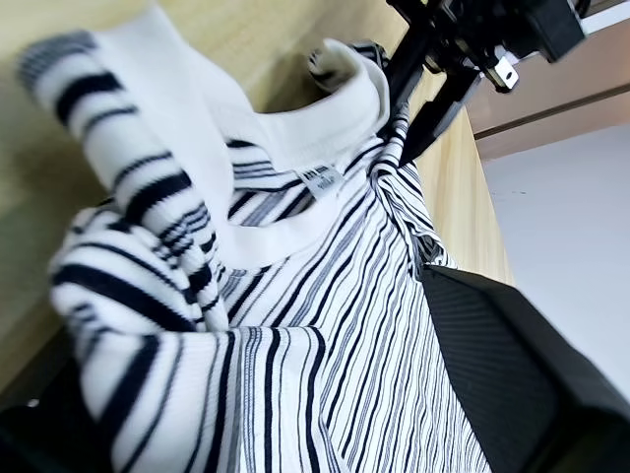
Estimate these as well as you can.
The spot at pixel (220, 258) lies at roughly 9cm from the camera.
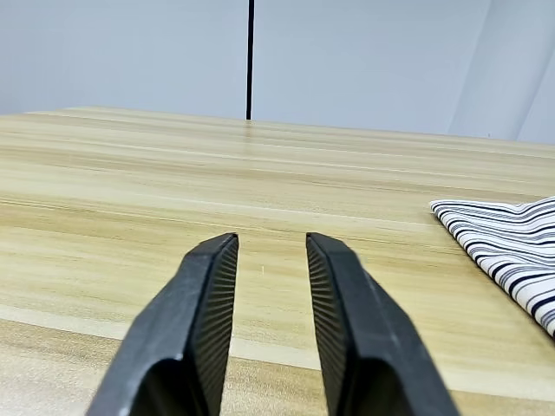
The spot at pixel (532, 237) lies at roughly 24cm from the camera.
